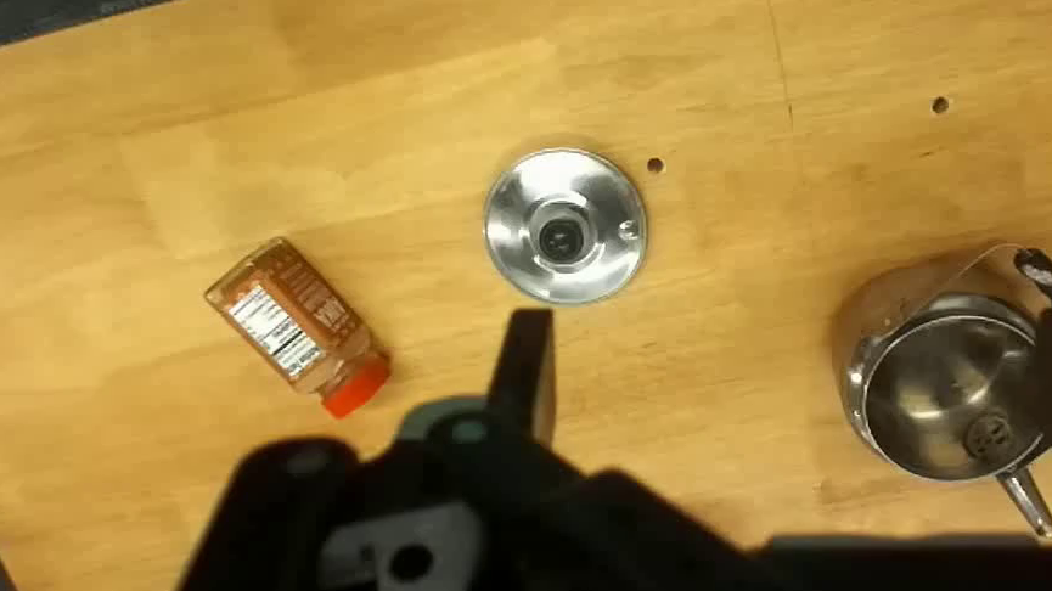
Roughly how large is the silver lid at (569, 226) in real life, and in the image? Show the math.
Actual span: about 9.4 cm
Endpoints: (484, 226), (646, 226)
Span in pixels = 646 - 484 = 162 px
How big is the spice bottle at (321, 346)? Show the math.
Actual span: about 10.9 cm
Endpoints: (239, 262), (370, 397)
Span in pixels = sqrt((370 - 239)^2 + (397 - 262)^2) = 188 px
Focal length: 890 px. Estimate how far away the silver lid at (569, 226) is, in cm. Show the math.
Distance from the camera = focal length * actual span / span in pixels = 890 * 9.4 / 162 = 51.6 cm
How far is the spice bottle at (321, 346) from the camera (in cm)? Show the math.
Distance from the camera = focal length * actual span / span in pixels = 890 * 10.9 / 188 = 51.6 cm
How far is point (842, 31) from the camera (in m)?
0.48
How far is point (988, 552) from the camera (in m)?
0.10
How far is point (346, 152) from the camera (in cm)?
52.5
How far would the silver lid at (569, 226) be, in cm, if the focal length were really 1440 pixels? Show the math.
Distance from the camera = focal length * actual span / span in pixels = 1440 * 9.4 / 162 = 83.6 cm
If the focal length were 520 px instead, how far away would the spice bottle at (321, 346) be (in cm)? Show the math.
Distance from the camera = focal length * actual span / span in pixels = 520 * 10.9 / 188 = 30.1 cm
